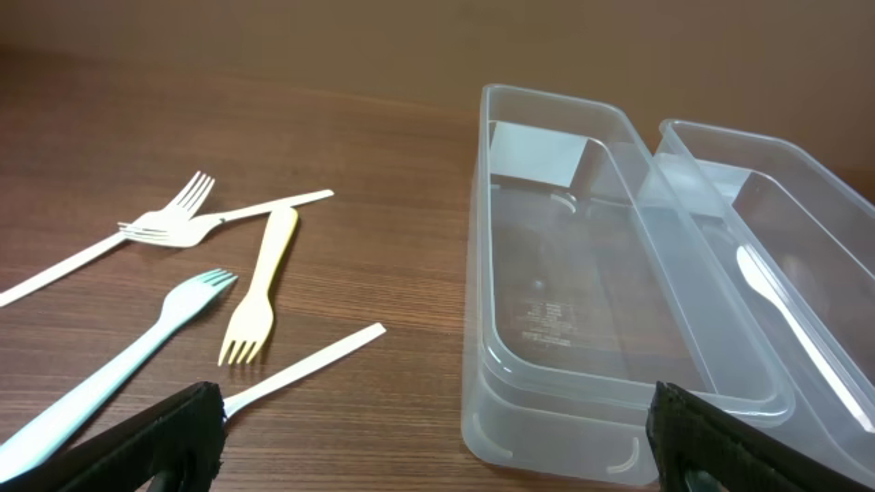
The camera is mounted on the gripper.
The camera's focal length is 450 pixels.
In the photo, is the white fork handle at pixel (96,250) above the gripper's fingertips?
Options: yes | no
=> yes
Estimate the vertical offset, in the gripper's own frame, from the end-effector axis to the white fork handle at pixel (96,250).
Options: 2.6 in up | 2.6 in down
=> 2.6 in down
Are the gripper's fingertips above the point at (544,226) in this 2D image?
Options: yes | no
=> no
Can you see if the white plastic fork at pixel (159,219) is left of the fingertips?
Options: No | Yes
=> Yes
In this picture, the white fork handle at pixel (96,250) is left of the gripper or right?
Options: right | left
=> left
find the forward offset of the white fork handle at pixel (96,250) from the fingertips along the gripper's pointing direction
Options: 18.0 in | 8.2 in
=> 8.2 in
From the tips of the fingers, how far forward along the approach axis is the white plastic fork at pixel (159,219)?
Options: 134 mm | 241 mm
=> 241 mm
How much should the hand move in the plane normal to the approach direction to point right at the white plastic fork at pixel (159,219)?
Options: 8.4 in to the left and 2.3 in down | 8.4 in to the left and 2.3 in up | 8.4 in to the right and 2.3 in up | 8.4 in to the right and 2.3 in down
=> 8.4 in to the left and 2.3 in down
